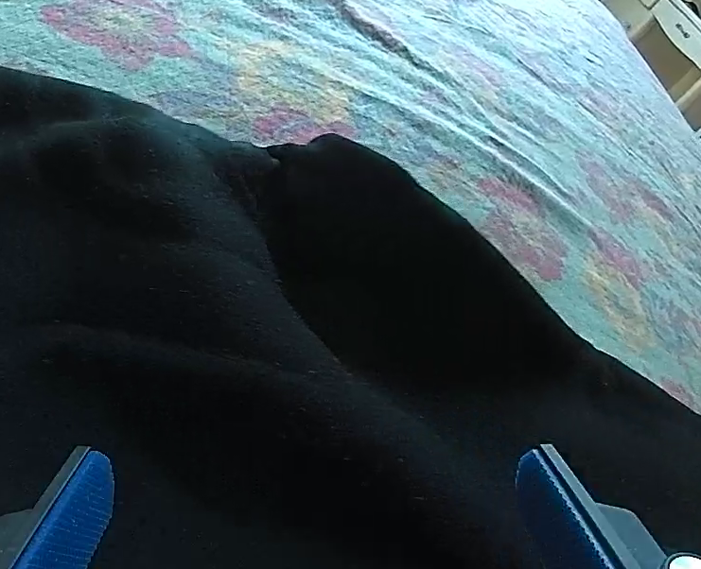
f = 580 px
Query: Measure how much further back the surface at 450,66 is relative to the surface at 346,305. Tell me briefly.
Result: Around 22.3 cm deeper.
Query: What is the true 3D distance from the surface at 101,8 to the surface at 289,467? Tell me briefly.
Result: About 22.9 cm apart.
Query: Is the surface at 436,238 more than 16 cm from where the picture was taken?
Result: yes
Query: For this photo, is the surface at 289,467 or the surface at 101,8 closer to the camera? Answer in a sentence.
Result: Pretty sure it's the surface at 289,467.
Query: How far off is the surface at 201,111 from whoever took this picture? Tell me briefly.
Result: Estimated at 23.4 cm.
Query: Range to the surface at 20,43? Tell me briefly.
Result: Around 19.9 cm.
Query: Length of the straight line joining the surface at 436,238 and the surface at 201,111? Tell me briefly.
Result: roughly 11.2 cm
